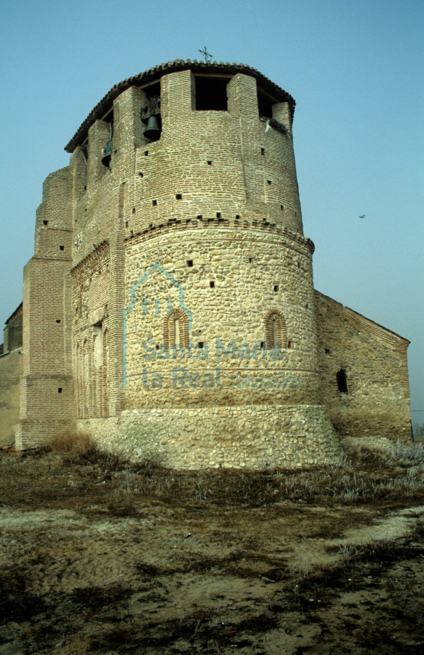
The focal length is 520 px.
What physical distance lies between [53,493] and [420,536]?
716 cm

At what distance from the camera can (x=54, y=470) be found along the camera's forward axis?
13.9 metres

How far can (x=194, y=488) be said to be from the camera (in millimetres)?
10749

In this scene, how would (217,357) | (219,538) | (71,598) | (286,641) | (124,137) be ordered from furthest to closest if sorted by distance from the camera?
1. (124,137)
2. (217,357)
3. (219,538)
4. (71,598)
5. (286,641)

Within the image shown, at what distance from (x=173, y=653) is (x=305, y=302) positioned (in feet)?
39.6

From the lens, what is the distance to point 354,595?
5383 mm

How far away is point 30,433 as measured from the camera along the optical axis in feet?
58.8

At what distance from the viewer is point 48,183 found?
20.5 meters

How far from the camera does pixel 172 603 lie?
5388mm

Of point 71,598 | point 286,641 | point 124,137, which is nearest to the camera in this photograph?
point 286,641

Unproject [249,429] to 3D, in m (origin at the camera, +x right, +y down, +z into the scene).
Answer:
(0.96, 2.61, 13.21)

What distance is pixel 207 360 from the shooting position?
45.0 feet

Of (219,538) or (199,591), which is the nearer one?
(199,591)

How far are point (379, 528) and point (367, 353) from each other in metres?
10.8

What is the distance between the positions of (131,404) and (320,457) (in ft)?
17.7

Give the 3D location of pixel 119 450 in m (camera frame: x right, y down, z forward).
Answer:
(-2.57, 3.40, 14.31)

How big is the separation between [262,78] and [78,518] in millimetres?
13937

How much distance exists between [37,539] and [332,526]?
4.48m

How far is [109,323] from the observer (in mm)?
15648

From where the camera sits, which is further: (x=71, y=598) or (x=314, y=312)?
(x=314, y=312)

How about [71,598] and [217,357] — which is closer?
[71,598]

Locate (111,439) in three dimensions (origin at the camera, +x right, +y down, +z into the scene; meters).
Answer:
(-2.89, 3.23, 14.94)

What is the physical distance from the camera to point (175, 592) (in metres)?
5.72
